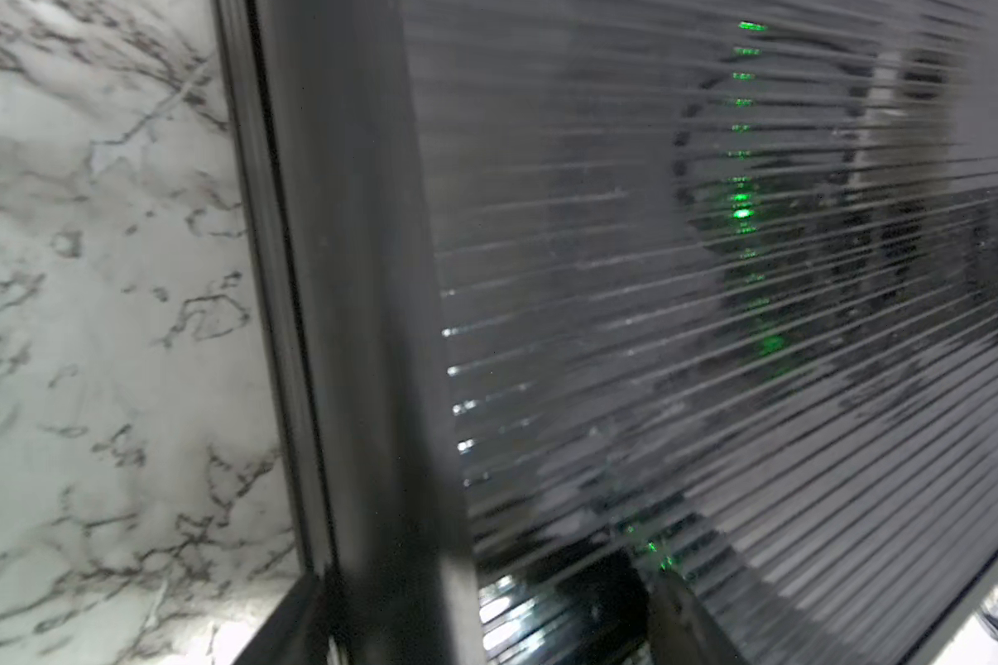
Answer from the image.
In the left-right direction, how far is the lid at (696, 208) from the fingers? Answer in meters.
right: 0.043 m

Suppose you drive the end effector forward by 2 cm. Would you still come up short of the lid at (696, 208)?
yep

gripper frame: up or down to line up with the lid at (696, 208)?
up

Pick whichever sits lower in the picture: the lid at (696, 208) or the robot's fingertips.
the robot's fingertips

